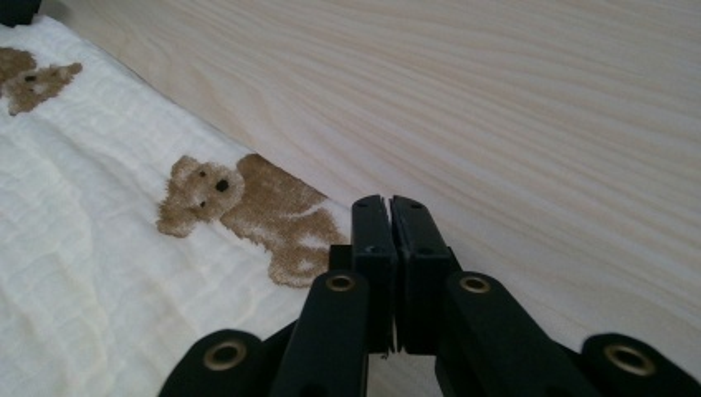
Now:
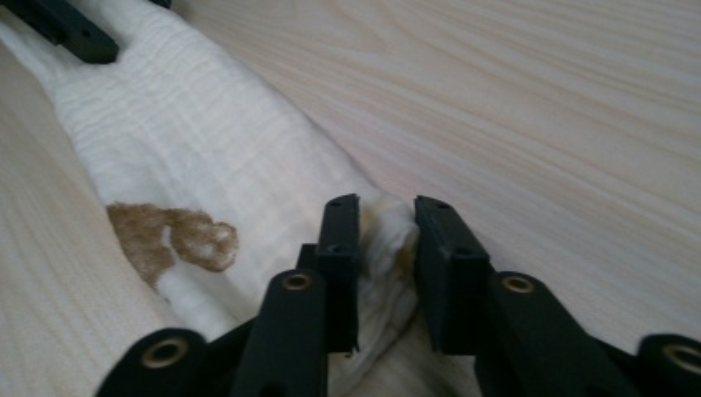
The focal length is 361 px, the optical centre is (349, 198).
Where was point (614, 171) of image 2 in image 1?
hidden
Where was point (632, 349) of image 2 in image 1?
on the gripper
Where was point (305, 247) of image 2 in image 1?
on the gripper
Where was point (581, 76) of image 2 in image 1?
[441, 193]
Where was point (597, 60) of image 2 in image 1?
[458, 174]
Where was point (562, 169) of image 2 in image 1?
hidden
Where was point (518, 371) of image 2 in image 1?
on the gripper
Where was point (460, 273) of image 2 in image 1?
on the gripper
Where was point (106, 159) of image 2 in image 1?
out of view
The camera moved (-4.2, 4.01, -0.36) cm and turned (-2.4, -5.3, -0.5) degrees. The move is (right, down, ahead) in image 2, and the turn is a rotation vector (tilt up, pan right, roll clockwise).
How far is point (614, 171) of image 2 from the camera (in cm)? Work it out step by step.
In image 1: hidden, so can't triangulate
Estimated depth ~ 11.8 cm
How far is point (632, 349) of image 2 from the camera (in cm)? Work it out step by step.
In image 1: it moves with the camera, so can't triangulate
Estimated depth ~ 9.2 cm
